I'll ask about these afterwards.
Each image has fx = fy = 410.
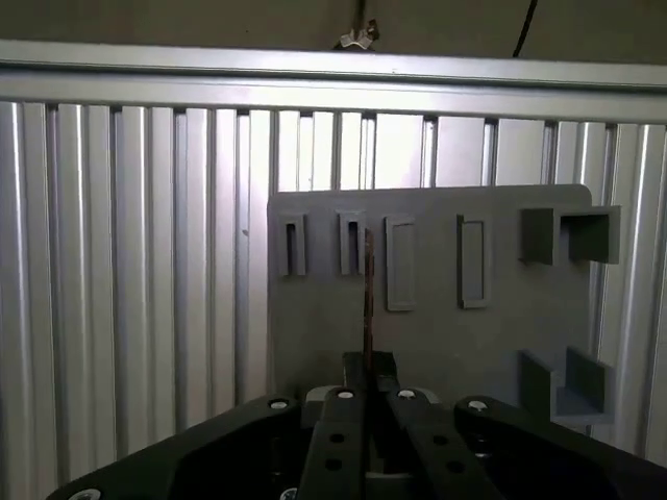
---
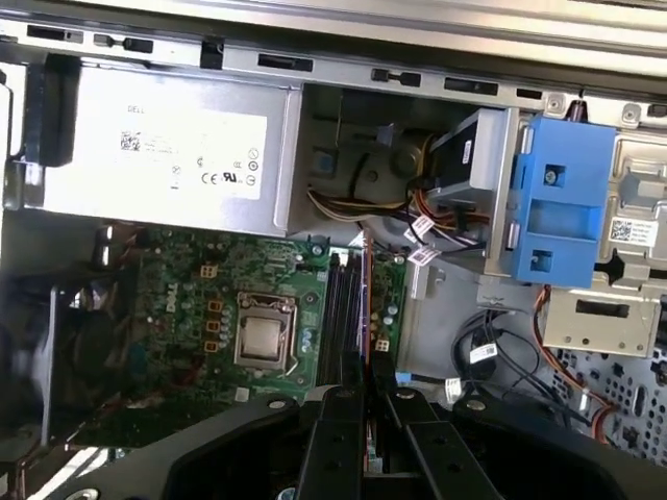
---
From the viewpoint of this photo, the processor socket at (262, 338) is 361 millimeters away.
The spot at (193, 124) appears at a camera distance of 211 millimeters.
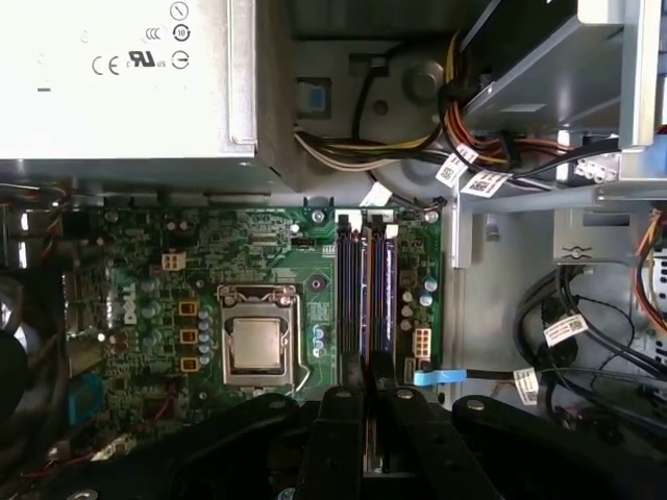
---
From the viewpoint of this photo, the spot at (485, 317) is 286 millimeters away.
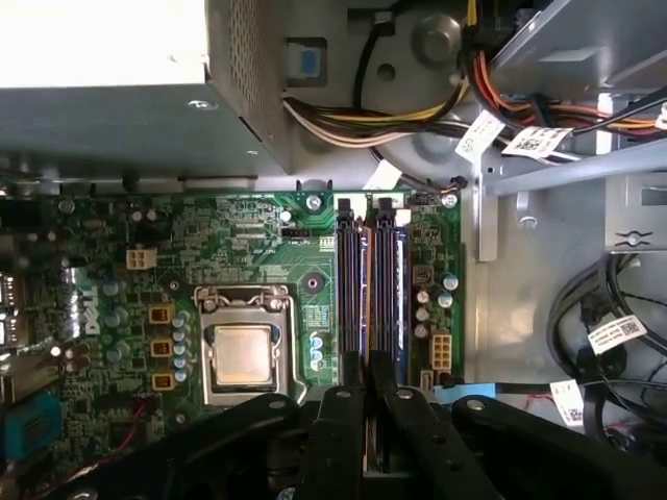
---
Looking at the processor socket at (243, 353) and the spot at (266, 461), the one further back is the processor socket at (243, 353).
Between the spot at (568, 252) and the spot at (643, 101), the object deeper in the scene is the spot at (568, 252).
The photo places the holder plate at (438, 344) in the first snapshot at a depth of 265 millimeters.
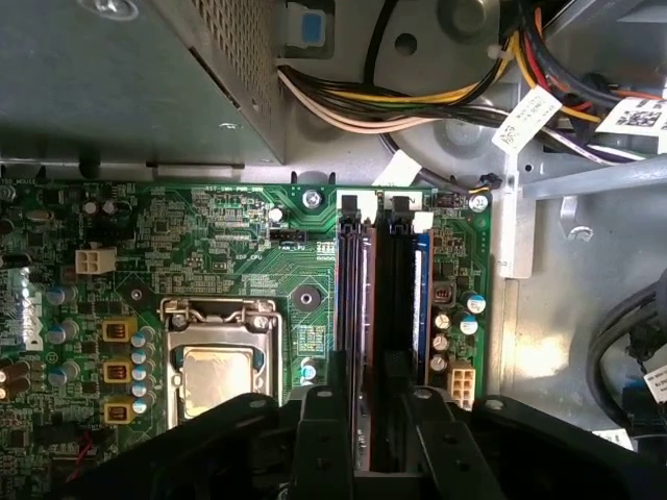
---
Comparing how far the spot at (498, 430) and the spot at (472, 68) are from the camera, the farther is the spot at (472, 68).
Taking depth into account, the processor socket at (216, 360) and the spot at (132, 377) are 38 millimeters apart.
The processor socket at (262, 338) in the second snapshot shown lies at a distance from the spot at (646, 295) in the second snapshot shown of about 276 millimeters.
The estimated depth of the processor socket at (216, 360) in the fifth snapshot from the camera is 178 millimeters.
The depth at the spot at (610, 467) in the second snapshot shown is 79 millimeters.
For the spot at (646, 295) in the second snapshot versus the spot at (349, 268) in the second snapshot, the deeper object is the spot at (349, 268) in the second snapshot.
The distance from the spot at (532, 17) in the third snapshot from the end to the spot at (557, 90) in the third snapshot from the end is 41 millimeters.
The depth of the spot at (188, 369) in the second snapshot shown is 368 millimeters.
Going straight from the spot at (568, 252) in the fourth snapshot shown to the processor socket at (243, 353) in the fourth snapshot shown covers 195 millimeters.
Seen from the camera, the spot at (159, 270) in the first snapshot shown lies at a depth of 265 millimeters.
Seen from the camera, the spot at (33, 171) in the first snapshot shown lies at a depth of 258 millimeters.
